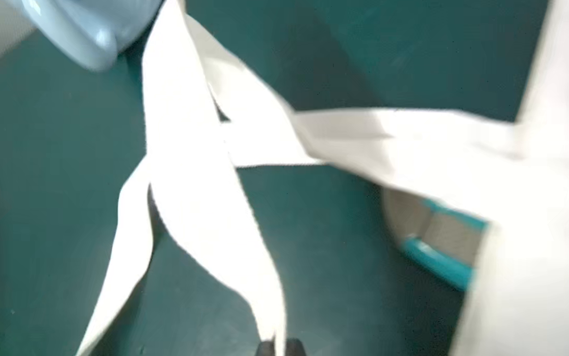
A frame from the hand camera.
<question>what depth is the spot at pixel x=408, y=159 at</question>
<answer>151mm</answer>
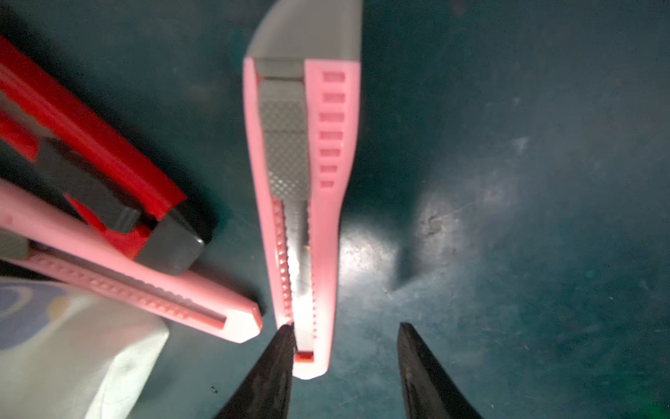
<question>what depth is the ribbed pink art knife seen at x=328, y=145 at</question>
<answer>72mm</answer>
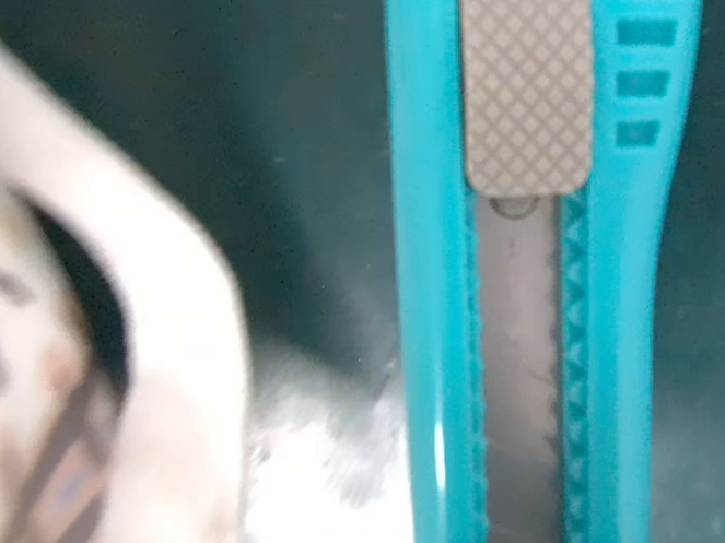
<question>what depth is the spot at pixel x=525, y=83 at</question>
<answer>71mm</answer>
